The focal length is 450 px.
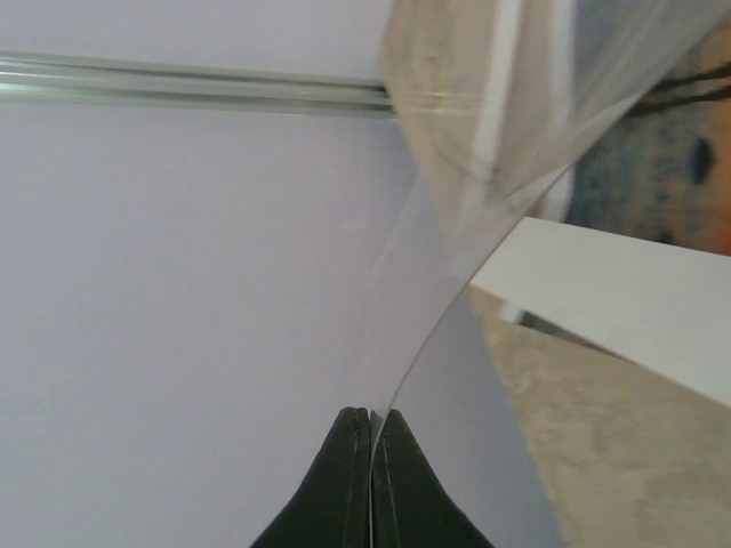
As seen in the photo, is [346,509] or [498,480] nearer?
[346,509]

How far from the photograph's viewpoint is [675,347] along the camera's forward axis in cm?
16.9

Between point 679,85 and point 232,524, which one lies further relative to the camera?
point 232,524

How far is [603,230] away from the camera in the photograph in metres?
0.23

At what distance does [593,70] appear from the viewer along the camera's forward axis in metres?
0.23

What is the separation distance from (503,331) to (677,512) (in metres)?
0.14

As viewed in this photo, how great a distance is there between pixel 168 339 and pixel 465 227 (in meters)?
0.23

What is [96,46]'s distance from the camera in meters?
0.41

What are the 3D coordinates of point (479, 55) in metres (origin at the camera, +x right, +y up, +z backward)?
(0.080, 0.157, -0.316)

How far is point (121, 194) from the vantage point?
0.37 metres

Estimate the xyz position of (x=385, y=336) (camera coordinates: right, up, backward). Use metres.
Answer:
(0.015, -0.050, -0.368)

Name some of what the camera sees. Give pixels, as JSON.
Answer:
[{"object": "thin clear sheet", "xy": [414, 288]}]

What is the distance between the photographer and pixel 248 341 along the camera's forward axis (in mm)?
338

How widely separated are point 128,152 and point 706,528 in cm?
47.1

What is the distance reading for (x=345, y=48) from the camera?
470mm

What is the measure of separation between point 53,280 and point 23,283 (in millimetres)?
18

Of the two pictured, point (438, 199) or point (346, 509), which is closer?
point (346, 509)

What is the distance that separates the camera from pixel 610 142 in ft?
0.73
